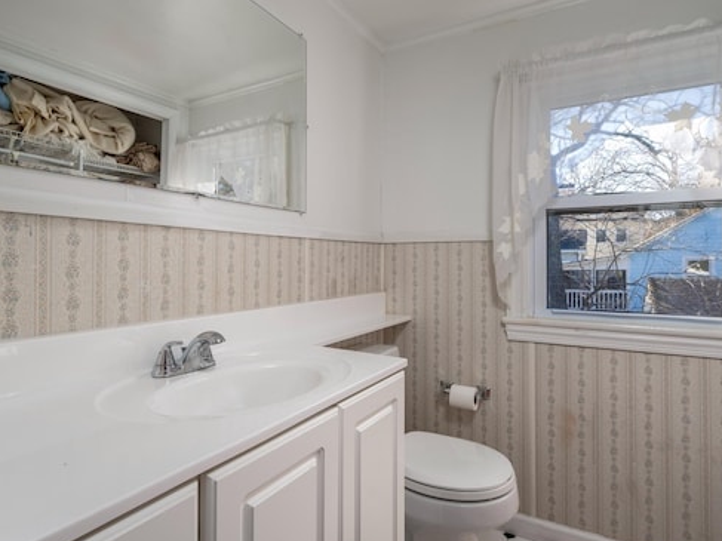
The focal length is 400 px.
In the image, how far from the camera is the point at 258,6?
135 cm

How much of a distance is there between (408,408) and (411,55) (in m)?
1.79

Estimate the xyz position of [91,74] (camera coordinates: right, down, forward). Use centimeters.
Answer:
(-64, -47, 93)

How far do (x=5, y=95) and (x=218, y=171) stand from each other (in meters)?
0.51

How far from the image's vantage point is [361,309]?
1.90 m

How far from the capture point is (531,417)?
1.77 m

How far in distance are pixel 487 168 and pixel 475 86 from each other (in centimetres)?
39

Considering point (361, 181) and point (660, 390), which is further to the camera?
point (361, 181)

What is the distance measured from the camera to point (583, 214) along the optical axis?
1.70 m

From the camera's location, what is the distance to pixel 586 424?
168cm

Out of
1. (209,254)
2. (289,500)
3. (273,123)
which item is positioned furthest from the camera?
(273,123)

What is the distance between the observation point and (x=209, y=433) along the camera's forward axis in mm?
647

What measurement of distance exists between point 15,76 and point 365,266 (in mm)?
1433

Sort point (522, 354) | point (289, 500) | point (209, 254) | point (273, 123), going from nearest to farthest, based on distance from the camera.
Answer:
1. point (289, 500)
2. point (209, 254)
3. point (273, 123)
4. point (522, 354)

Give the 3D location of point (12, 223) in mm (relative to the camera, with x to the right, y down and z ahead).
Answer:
(-713, -98, 806)

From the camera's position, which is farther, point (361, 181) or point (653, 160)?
point (361, 181)

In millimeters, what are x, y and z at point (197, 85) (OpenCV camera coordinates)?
(-484, -550, 1163)

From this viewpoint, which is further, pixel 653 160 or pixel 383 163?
pixel 383 163

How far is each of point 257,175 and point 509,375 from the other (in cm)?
136

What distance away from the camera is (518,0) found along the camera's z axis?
1700mm

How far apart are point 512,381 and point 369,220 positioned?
0.99 metres

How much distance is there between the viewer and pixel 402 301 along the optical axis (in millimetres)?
2067

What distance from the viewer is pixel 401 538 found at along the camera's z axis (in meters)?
1.15
